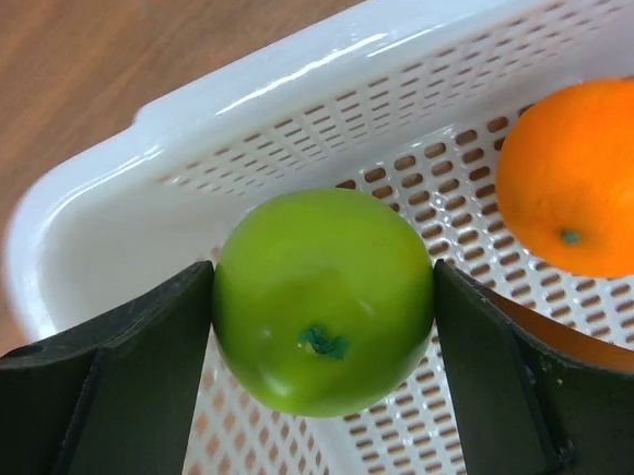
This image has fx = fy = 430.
(1) If y coordinates were measured upward from the bottom edge of the photo, which of the orange at (x=587, y=175) or the green apple at (x=319, y=278) would have the larger y?
Solution: the orange
(2) Suppose the camera faces due south. Is the orange at (x=587, y=175) on the west or east side of the green apple at (x=319, y=278)?
Solution: west
(3) If someone viewed this photo upside down, would the green apple at (x=319, y=278) look higher than the orange at (x=587, y=175) to them?
Solution: yes
(4) In an unaltered print of this photo, which half, right or left, should you tell a friend to check for the orange at (x=587, y=175)?
Solution: right
